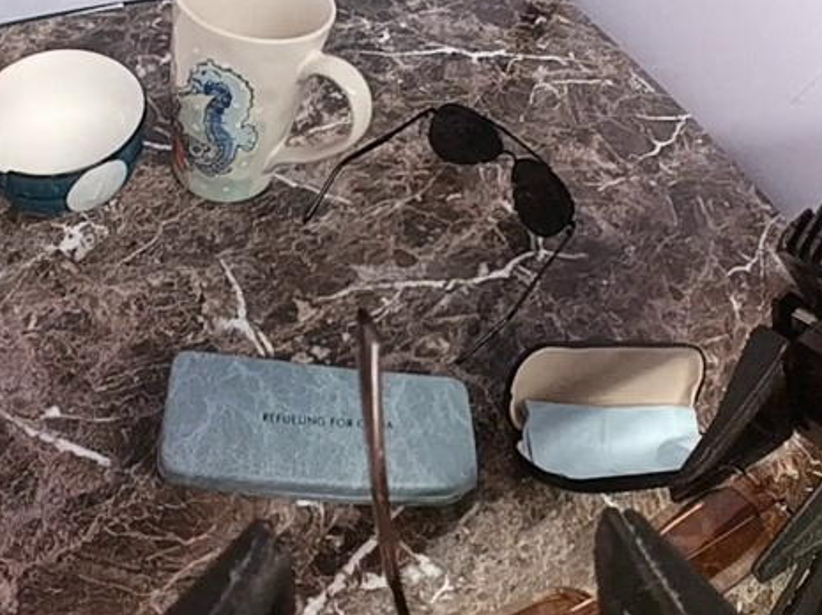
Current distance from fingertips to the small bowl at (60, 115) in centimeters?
36.6
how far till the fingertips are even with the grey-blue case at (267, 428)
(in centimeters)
14.7
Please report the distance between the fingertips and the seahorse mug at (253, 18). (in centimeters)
33.4
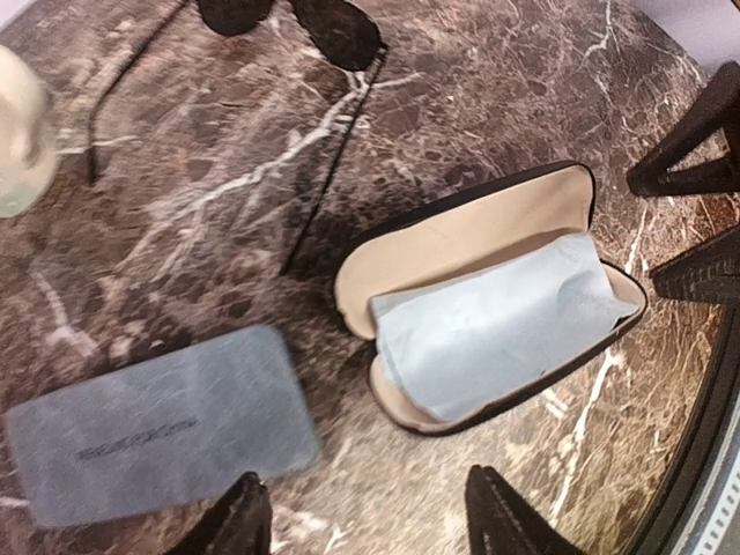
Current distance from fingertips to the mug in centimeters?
24.8
